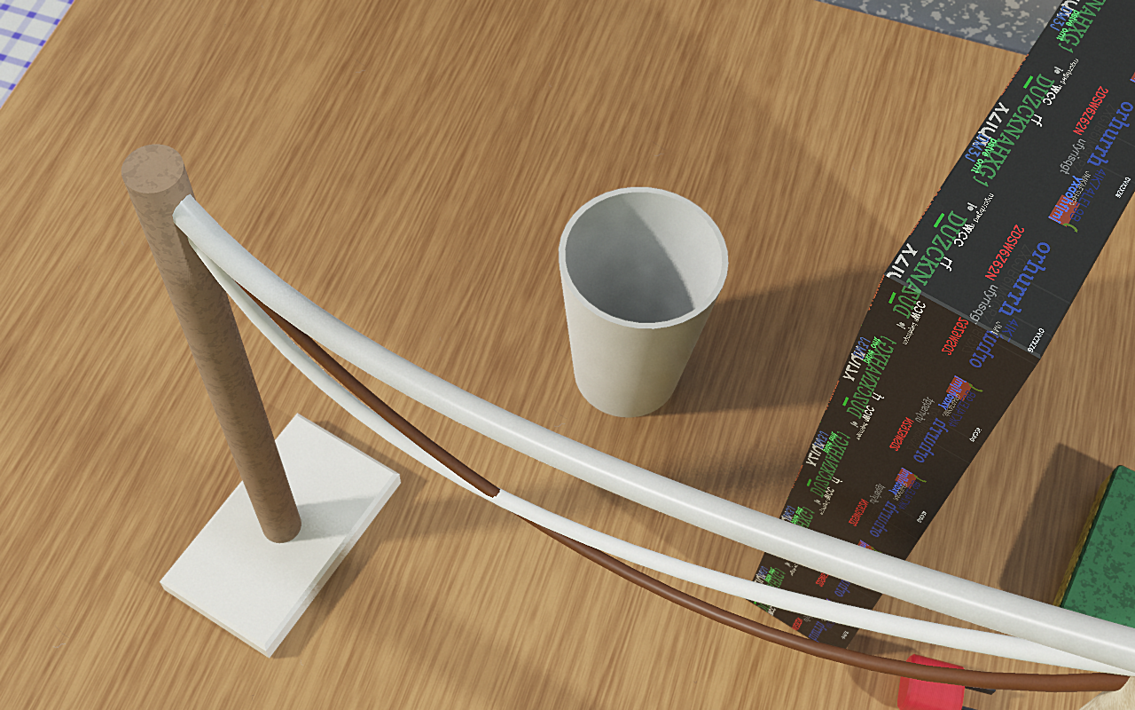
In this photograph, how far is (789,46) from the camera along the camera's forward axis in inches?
35.03

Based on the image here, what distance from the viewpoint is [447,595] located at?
0.70 metres

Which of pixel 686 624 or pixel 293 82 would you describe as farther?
pixel 293 82

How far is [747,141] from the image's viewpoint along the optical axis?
85.0 centimetres

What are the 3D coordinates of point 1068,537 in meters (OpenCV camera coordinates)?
(0.262, 0.095, 0.727)

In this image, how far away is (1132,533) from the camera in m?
0.70

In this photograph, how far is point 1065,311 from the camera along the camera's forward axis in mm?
438

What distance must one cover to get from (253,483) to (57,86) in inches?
14.03

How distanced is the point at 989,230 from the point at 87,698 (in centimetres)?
47.3

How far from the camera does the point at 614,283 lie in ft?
2.44

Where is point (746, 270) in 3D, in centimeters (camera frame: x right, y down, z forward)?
(10.3, -4.9, 80.3)

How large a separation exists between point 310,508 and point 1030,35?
556 millimetres

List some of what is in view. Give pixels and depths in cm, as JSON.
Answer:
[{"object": "box", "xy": [969, 303], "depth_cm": 43.8}]

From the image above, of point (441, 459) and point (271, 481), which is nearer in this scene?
point (441, 459)

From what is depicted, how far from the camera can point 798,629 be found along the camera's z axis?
2.274 ft

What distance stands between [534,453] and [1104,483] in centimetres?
41.7

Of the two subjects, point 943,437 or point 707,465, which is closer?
point 943,437

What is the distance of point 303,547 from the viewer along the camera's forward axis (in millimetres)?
693
